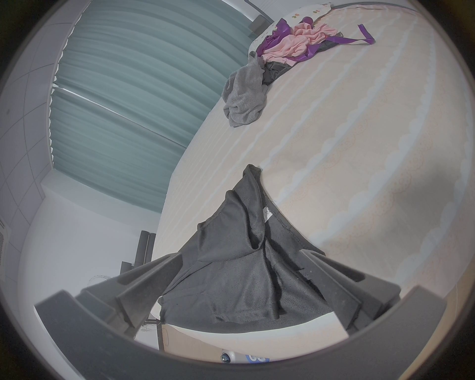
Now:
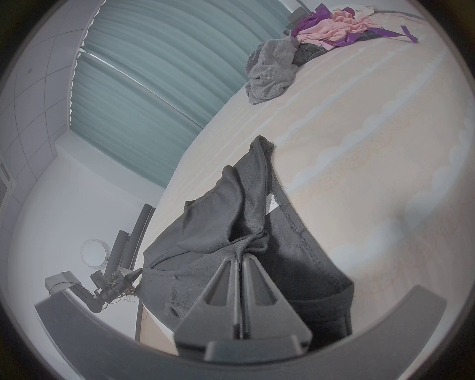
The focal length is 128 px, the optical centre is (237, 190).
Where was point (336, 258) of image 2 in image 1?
[312, 239]
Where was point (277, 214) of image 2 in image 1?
[273, 220]
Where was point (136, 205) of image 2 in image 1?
[133, 234]
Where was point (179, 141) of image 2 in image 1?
[165, 163]
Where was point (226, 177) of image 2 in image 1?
[230, 199]
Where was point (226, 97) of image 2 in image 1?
[202, 114]
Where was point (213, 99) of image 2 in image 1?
[189, 117]
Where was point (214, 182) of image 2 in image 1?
[218, 203]
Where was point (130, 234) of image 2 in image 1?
[133, 263]
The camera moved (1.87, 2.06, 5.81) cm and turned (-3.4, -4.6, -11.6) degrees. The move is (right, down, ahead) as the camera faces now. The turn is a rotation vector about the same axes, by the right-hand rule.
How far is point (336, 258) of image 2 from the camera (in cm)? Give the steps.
Match in image 1: (312, 239)
Lens distortion: too large to triangulate
Estimated depth ≈ 6.1 cm
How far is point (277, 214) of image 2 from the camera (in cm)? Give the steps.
Match in image 1: (273, 220)
Lens distortion: small
With the camera's turn undone = (273, 220) rotated by (3.4, 4.6, 11.6) degrees = (278, 220)
Shift in y = 220 - 214 = 6 px, too small to triangulate
Estimated depth ≈ 11.2 cm
